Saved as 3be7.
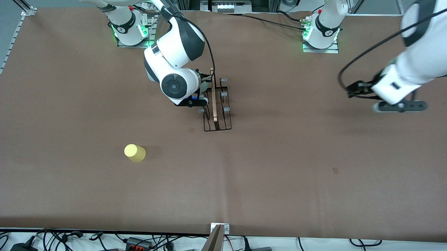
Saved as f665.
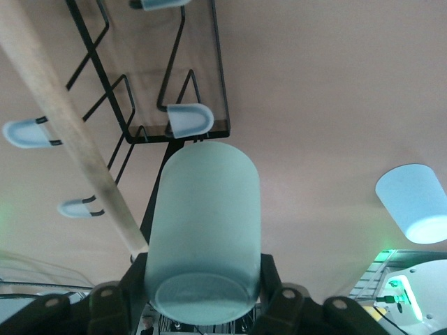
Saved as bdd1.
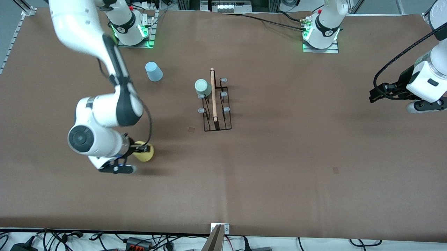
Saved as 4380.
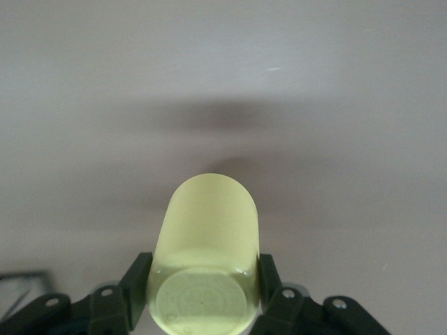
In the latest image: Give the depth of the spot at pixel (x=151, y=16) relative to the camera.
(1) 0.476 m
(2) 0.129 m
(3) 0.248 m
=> (3)
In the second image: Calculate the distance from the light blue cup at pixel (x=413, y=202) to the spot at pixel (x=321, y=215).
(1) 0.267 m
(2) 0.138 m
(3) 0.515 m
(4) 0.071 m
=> (2)
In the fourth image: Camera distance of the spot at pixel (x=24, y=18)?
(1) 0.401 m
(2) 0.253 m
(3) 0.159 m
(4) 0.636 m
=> (2)
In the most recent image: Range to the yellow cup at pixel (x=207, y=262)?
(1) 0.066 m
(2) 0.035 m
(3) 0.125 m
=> (3)
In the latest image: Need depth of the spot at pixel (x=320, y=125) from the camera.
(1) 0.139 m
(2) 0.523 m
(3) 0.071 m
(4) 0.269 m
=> (4)
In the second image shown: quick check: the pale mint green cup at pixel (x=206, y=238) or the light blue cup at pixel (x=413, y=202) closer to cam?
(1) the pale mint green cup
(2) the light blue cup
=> (1)
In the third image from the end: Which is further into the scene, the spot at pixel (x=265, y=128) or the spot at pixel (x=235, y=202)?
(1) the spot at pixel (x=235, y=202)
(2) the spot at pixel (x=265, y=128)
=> (2)
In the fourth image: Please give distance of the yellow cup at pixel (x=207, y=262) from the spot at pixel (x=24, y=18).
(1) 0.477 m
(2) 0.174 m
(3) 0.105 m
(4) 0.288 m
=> (4)
